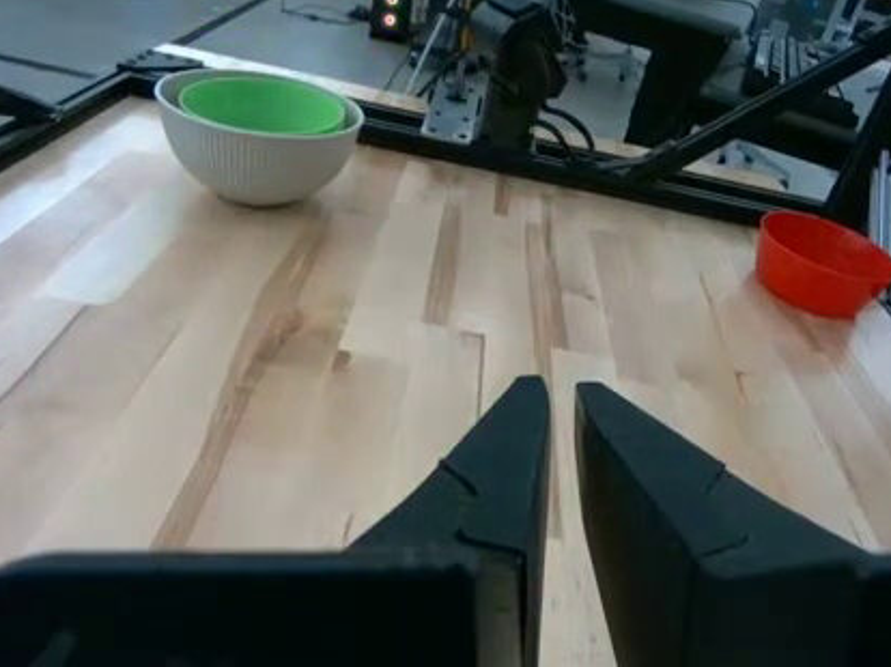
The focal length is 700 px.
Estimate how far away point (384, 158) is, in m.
0.666
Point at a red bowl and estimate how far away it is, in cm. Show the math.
Position in the image: (859, 270)
Edges: (760, 243), (880, 291)
Span in the image = √((880 - 760)² + (291 - 243)²) = 129 px
Actual span ≈ 10.4 cm
Distance = focal length · actual span / span in the image = 700 · 10.4 / 129 = 56.4 cm
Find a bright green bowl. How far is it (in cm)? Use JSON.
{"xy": [270, 106], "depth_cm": 57.6}
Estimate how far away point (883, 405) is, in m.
0.489
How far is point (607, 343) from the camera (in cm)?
48.0
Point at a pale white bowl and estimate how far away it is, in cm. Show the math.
Position in the image: (265, 171)
Edges: (159, 115), (345, 163)
Span in the image = √((345 - 159)² + (163 - 115)²) = 192 px
Actual span ≈ 13.0 cm
Distance = focal length · actual span / span in the image = 700 · 13.0 / 192 = 47.4 cm
